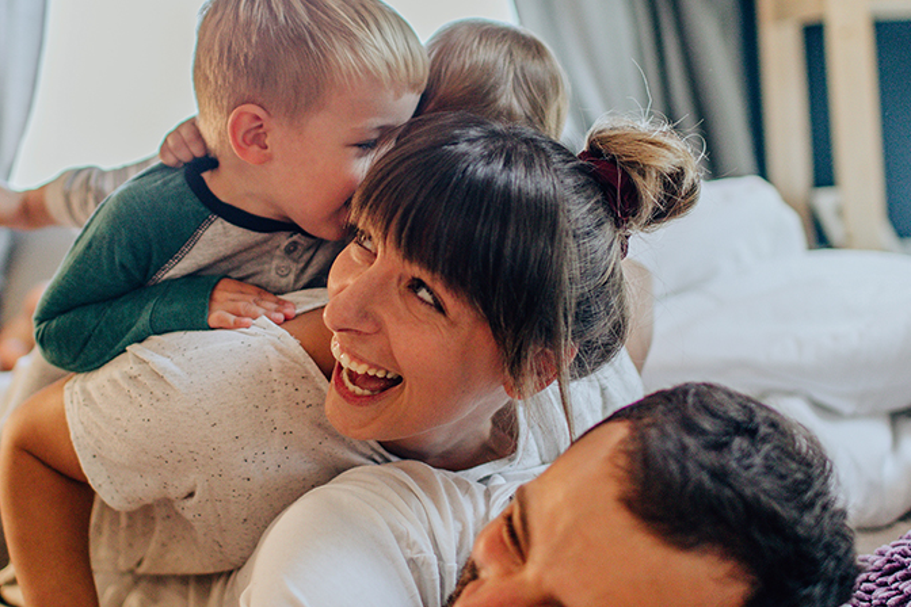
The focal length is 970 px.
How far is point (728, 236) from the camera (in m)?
2.17
